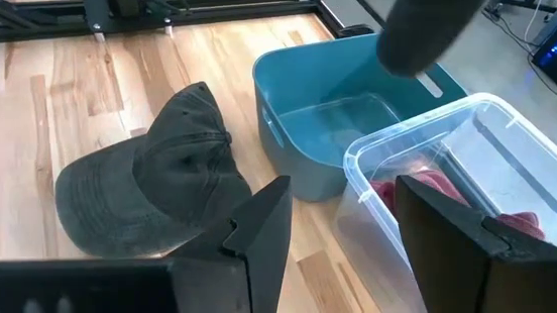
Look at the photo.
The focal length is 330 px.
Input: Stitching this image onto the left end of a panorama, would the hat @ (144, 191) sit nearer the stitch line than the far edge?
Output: No
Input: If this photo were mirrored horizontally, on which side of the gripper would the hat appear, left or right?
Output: Right
